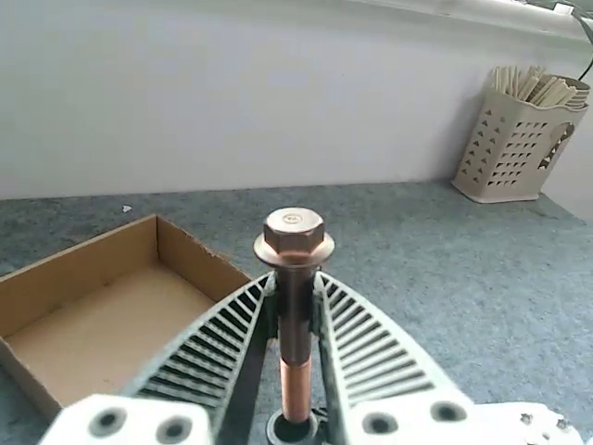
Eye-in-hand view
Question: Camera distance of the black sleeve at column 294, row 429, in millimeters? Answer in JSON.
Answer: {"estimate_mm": 152}

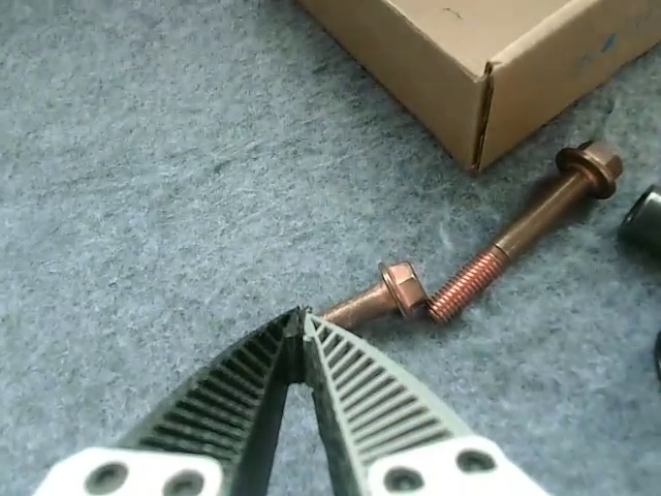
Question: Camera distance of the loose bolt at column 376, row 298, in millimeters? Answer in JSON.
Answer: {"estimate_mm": 147}

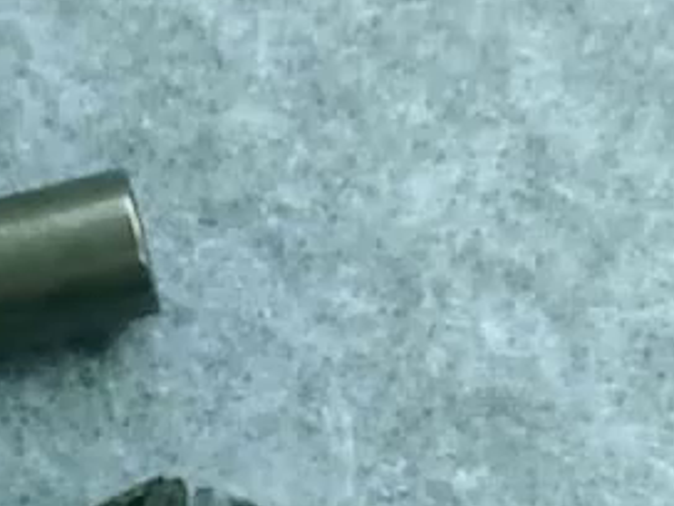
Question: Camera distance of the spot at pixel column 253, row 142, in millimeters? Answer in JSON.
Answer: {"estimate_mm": 146}

